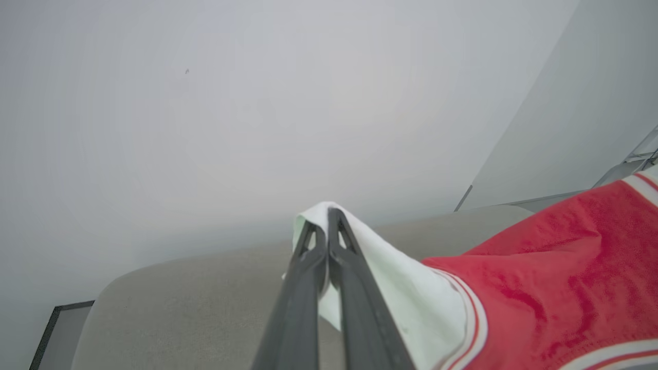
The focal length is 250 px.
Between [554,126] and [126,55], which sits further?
[554,126]

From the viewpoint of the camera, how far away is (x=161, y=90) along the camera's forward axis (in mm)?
380

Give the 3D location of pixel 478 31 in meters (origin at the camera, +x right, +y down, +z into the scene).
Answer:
(0.269, -0.264, 0.438)

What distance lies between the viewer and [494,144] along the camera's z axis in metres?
0.658

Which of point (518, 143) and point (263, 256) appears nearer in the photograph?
point (263, 256)

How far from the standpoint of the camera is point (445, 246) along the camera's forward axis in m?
0.561

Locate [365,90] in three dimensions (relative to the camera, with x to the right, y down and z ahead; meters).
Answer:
(0.069, -0.162, 0.464)

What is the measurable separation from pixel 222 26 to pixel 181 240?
0.505 metres

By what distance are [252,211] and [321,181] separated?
18.3 cm

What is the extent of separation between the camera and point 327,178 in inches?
23.39

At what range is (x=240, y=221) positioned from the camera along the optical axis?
621mm

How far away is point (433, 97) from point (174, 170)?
0.536 m

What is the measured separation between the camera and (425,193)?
0.731 meters

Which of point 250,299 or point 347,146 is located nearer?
point 250,299

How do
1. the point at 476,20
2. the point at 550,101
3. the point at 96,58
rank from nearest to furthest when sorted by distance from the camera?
the point at 96,58 < the point at 476,20 < the point at 550,101

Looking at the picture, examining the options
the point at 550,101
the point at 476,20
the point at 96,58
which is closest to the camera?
the point at 96,58

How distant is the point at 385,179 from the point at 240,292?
415 millimetres

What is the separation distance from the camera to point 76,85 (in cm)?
34.6

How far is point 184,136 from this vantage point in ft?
1.441

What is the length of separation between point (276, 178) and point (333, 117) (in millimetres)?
185

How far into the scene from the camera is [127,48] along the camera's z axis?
0.334m

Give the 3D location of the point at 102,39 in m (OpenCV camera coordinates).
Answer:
(-0.302, -0.186, 0.320)

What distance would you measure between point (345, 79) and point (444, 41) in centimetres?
18.9
